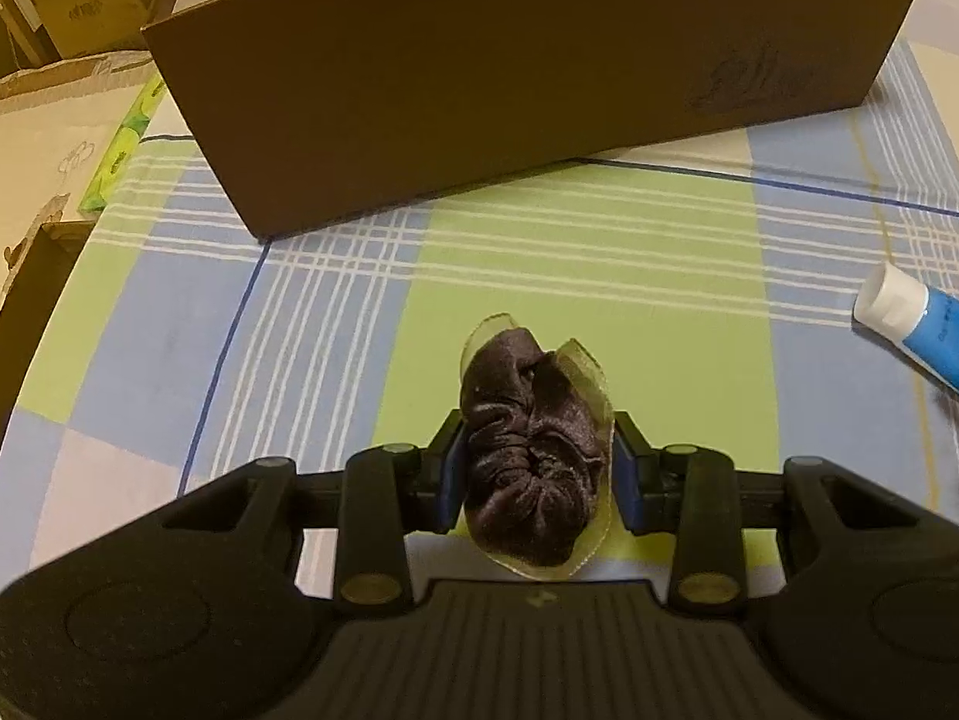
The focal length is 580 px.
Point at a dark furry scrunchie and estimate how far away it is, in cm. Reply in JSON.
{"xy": [537, 454], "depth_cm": 13.5}
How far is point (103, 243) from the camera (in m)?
0.238
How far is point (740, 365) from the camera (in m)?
0.213
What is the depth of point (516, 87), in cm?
21.4
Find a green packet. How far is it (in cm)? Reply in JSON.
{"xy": [133, 126], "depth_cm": 54.7}
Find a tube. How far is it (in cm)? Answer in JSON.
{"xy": [919, 318], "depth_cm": 19.6}
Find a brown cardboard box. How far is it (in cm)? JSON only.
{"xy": [331, 90], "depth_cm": 18.6}
